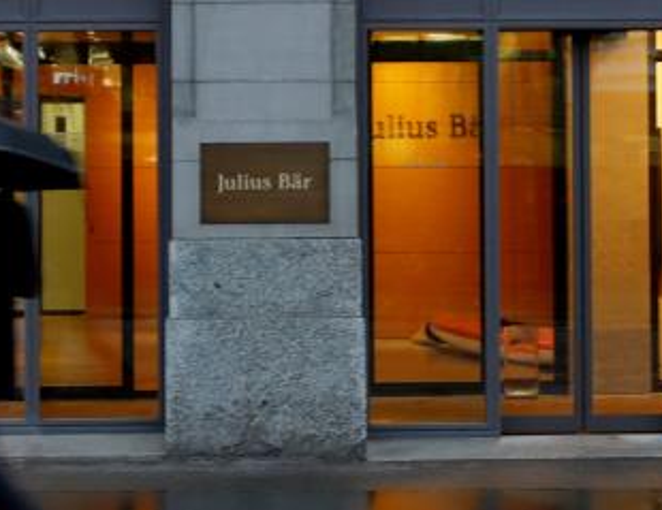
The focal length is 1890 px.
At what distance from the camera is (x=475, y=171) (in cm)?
1228

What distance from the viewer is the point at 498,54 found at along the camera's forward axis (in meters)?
12.2

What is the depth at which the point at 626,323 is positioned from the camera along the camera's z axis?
12505 millimetres

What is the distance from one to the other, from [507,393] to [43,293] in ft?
10.1

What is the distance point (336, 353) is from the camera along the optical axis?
11.6 m

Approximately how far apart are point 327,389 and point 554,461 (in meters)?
1.44

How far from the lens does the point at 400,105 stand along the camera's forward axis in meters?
12.2

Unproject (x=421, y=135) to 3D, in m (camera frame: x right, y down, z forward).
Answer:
(0.58, -0.77, 12.23)

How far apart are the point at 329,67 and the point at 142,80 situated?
1.28m

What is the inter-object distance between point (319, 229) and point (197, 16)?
4.96ft

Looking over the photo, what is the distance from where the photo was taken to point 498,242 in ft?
40.3

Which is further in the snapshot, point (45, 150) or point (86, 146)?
point (86, 146)

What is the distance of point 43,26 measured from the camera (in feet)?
39.1

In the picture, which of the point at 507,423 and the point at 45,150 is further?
the point at 507,423

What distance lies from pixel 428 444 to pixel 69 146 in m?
2.98

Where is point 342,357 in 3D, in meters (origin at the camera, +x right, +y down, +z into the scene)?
(0.07, 0.62, 11.62)

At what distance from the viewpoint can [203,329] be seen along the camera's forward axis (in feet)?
37.9

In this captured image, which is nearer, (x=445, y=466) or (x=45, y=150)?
(x=45, y=150)

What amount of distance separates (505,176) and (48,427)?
11.0 feet

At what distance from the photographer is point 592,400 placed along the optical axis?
12.5 m

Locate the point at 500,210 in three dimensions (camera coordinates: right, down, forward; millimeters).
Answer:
(1091, -291, 12312)
